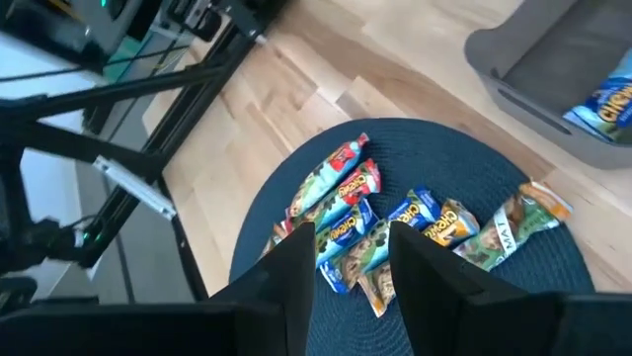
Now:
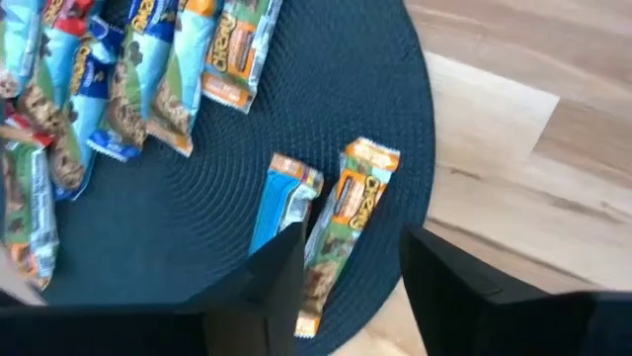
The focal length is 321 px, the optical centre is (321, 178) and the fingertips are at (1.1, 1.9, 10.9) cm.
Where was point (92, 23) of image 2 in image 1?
[361, 200]
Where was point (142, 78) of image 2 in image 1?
[376, 254]
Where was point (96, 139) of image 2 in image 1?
[324, 267]
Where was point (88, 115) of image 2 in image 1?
[329, 252]
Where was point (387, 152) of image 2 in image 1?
out of view
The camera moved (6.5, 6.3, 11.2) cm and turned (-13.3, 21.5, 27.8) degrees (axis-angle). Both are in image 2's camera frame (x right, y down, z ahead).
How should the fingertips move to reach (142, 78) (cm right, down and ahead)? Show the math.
In image 1: (376, 254)
Lens distortion: small
With the camera's turn undone = (376, 254) rotated by (13.3, -21.5, -27.8) degrees = (269, 175)
Shift in x = 269 − 142 = 127 px
Pixels from centre = 269 − 321 = -52 px
Depth = (focal length × move right − pixels from centre × move ahead) / shift = (321 × 6.5 − (-52) × 11.2) / 127 = (2086.5 − (-582.4)) / 127 = 2668.9 / 127 = 21.0 cm
Right of the camera ≈ -11.9 cm
Down from the camera ≈ -6.6 cm
From the fingertips = (right, down, depth) − fingertips = (-11.9, -6.6, 21.0) − (1.1, 1.9, 10.9) = (-13.0, -8.5, 10.1) cm
Between the fingers? no
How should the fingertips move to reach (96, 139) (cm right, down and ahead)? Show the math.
In image 1: (324, 267)
Lens distortion: small
With the camera's turn undone = (324, 267) rotated by (13.3, -21.5, -27.8) degrees = (230, 212)
Shift in x = 230 − 96 = 134 px
Pixels from centre = 230 − 321 = -91 px
Depth = (focal length × move right − pixels from centre × move ahead) / shift = (321 × 6.5 − (-91) × 11.2) / 134 = (2086.5 − (-1019.2)) / 134 = 3105.7 / 134 = 23.2 cm
Right of the camera ≈ -16.5 cm
Down from the camera ≈ -2.8 cm
From the fingertips = (right, down, depth) − fingertips = (-16.5, -2.8, 23.2) − (1.1, 1.9, 10.9) = (-17.6, -4.7, 12.3) cm
Between the fingers? no
